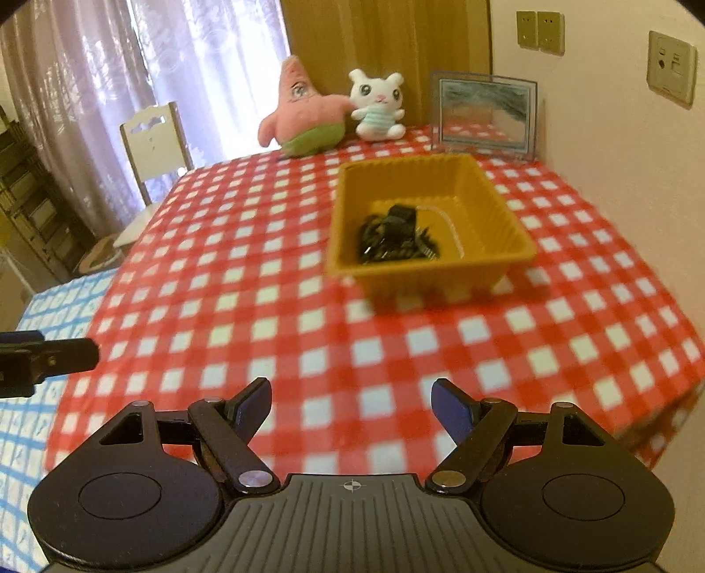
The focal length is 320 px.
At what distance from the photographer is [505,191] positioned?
0.493m

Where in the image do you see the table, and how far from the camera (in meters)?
[309,353], 0.325 meters

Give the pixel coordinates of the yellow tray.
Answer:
[440,275]

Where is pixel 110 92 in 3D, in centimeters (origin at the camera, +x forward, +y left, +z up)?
(111.3, 128.7, 112.7)

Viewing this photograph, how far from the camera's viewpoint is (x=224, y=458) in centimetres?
6.3

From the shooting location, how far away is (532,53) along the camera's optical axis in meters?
0.454

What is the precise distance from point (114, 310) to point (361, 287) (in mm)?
388

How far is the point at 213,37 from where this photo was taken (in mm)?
1071

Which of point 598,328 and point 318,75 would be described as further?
point 318,75

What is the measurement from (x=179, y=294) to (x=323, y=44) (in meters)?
0.642

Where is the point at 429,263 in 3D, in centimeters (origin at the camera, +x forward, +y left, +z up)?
(30.7, -7.3, 3.9)

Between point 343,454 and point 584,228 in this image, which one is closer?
point 343,454

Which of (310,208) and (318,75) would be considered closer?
(310,208)

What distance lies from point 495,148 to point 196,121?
1485 millimetres

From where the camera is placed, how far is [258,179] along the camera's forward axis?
65.1 cm

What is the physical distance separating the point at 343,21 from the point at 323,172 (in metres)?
0.397

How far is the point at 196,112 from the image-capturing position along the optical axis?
132.9 cm

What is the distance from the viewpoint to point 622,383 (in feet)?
0.768

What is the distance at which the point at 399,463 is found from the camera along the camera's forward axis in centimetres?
23.5
